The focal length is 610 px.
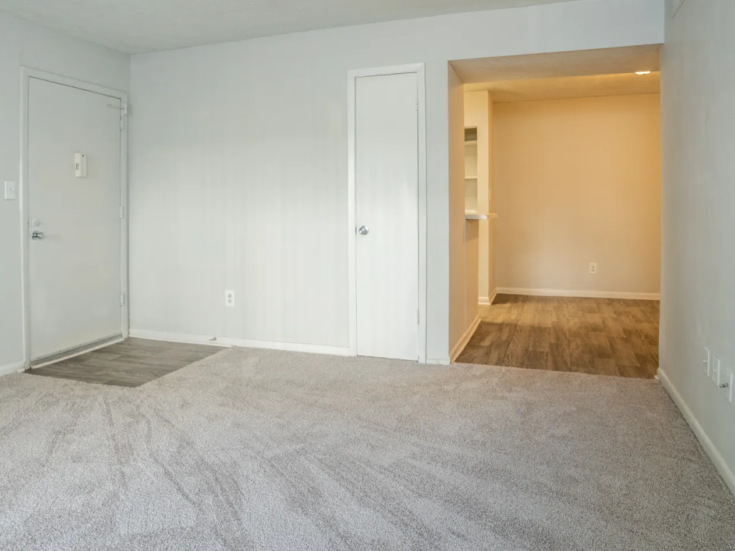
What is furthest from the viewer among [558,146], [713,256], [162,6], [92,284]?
[558,146]

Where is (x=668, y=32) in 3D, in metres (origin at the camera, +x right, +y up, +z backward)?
(1.71, 1.38, -3.54)

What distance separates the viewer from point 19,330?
3.90 m

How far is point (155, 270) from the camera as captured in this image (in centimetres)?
488

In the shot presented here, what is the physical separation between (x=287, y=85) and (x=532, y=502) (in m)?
3.36

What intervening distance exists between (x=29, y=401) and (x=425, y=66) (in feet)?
10.4

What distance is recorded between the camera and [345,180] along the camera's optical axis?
432 centimetres

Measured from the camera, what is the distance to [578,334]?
5182mm

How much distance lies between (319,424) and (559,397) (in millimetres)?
1377

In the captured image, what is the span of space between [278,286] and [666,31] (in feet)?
9.80

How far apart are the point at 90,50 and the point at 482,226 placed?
432 centimetres

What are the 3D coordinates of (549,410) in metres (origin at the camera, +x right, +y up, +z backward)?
(0.94, -0.70, -3.16)

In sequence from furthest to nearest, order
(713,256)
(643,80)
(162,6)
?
(643,80) → (162,6) → (713,256)

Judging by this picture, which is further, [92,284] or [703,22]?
[92,284]

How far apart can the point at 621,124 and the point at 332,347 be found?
4880mm

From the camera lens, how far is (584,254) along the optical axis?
7526 mm

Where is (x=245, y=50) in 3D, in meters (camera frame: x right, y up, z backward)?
(-0.91, 1.68, -4.51)

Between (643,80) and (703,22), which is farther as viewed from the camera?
(643,80)

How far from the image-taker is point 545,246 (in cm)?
767

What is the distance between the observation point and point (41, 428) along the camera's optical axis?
285 centimetres

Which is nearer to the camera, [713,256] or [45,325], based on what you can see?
[713,256]

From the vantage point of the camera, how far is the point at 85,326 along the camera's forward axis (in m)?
4.47

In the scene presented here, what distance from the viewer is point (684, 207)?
3126 millimetres
